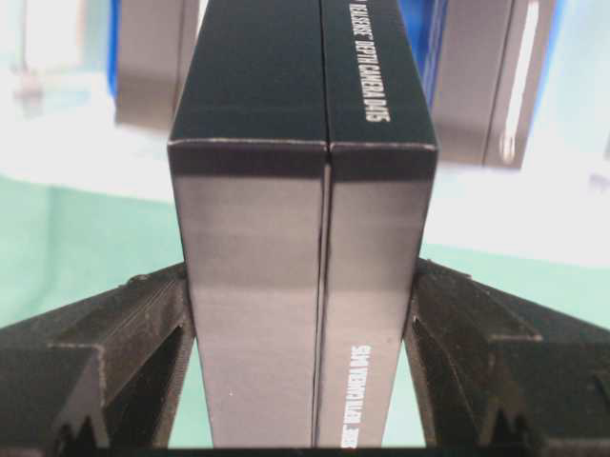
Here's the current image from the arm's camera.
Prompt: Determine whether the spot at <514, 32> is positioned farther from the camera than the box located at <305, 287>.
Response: yes

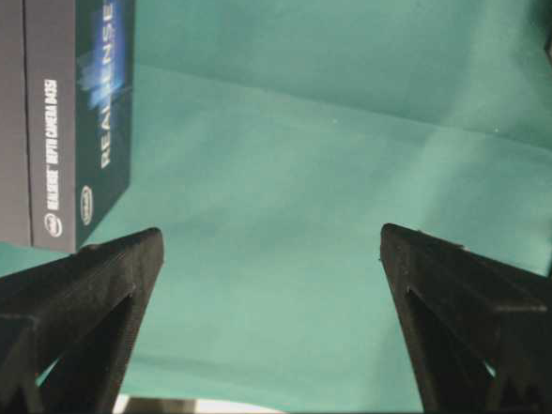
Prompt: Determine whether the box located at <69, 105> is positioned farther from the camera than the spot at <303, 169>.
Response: no

